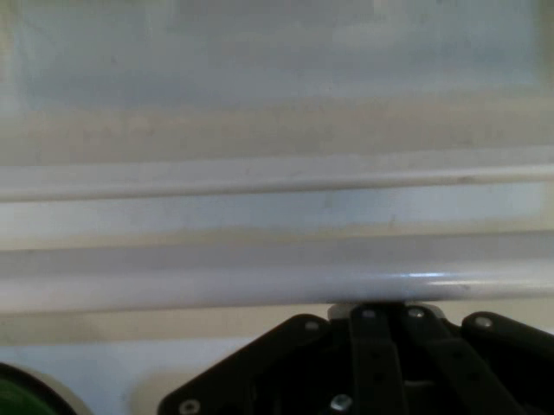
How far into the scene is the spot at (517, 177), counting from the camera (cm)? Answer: 14.6
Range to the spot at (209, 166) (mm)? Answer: 154
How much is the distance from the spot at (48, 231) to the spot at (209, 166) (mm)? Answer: 181
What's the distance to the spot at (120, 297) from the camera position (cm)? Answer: 17.2
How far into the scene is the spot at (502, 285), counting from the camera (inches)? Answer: 6.2
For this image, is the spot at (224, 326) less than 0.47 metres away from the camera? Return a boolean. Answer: True
